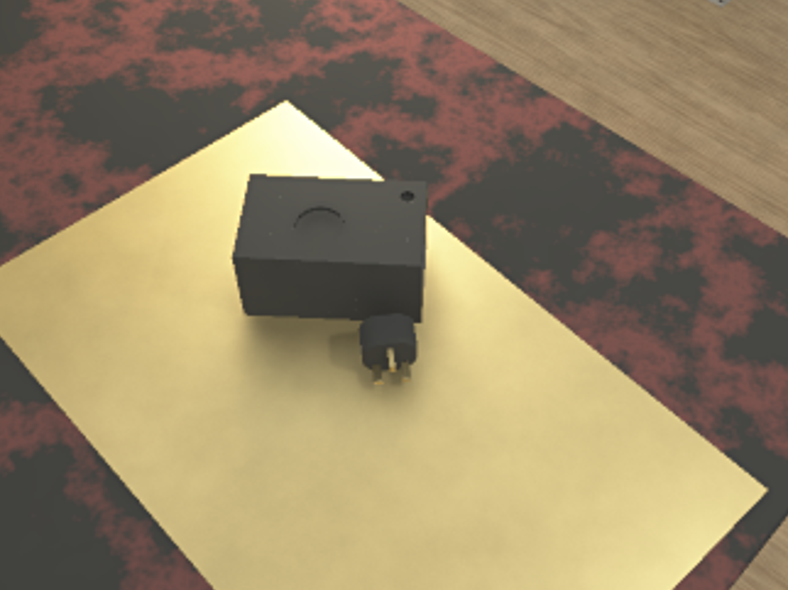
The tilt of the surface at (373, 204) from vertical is 90 deg.
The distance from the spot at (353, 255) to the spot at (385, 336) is 0.06 m.
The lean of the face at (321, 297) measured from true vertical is 0 deg.
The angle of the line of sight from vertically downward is 38 deg.
